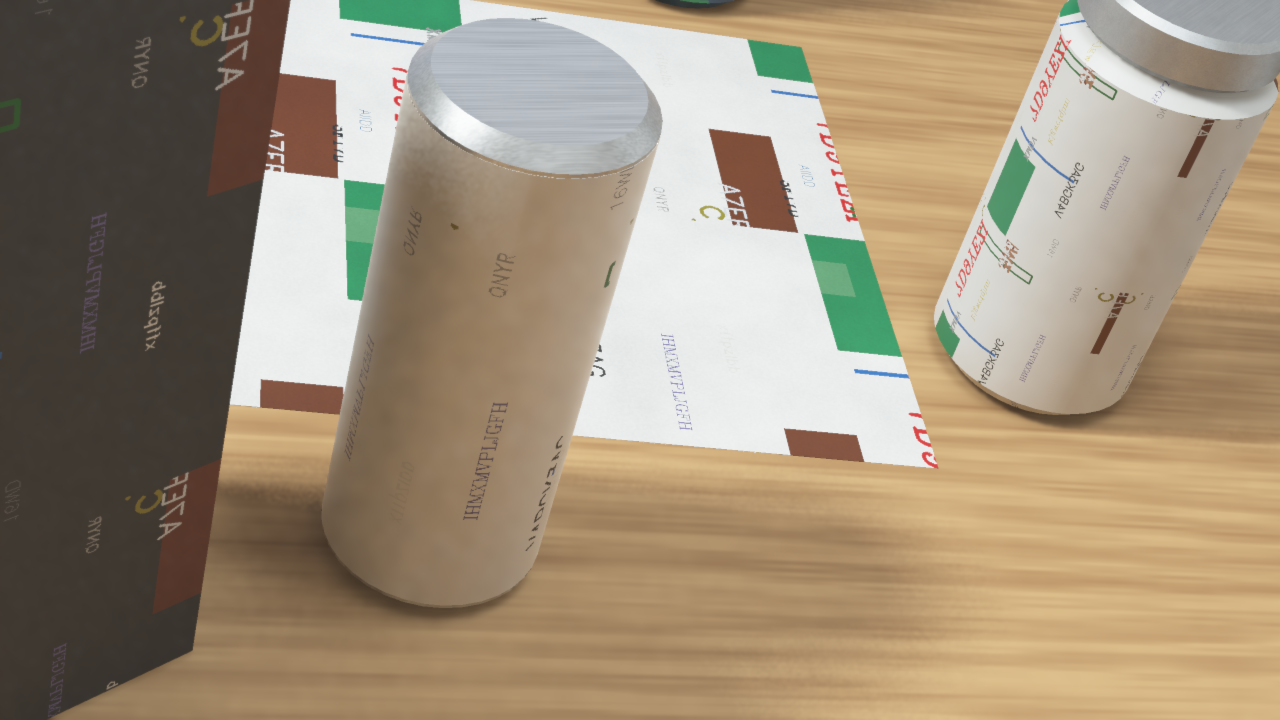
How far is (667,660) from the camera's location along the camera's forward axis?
1.626 ft

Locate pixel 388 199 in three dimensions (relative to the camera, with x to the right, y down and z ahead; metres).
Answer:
(-0.052, -0.033, 0.434)

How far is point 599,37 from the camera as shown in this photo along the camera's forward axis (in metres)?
0.70

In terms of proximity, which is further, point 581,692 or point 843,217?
point 843,217

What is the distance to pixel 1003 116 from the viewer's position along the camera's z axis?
0.73 m

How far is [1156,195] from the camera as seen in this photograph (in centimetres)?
54.6

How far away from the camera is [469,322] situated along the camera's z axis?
431mm

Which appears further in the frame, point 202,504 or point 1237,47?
point 1237,47

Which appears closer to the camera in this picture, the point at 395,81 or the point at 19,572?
the point at 19,572

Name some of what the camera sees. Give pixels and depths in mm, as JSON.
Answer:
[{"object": "can", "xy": [484, 305], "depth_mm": 428}]

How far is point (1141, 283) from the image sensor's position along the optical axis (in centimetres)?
56.6

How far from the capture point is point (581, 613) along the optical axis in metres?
0.50

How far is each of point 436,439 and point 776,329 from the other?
0.17 meters

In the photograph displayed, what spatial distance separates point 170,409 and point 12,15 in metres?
0.11

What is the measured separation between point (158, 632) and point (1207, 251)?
15.33 inches

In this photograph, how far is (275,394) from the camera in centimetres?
53.3

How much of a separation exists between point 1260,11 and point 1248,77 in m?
0.02

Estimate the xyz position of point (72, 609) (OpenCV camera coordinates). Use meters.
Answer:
(-0.115, 0.050, 0.422)
